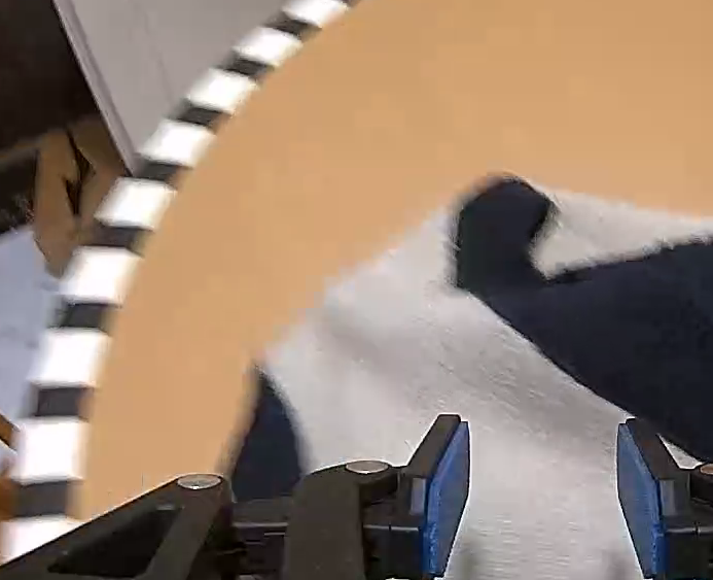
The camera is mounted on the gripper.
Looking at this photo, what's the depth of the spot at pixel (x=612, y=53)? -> 41.6 centimeters
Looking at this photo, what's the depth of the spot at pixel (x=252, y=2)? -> 118.7 centimeters
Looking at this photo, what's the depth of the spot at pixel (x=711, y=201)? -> 33.3 centimeters
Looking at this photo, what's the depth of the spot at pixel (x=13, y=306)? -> 148.6 centimeters
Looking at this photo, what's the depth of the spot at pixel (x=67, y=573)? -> 8.5 centimeters
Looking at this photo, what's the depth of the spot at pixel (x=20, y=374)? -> 137.3 centimeters
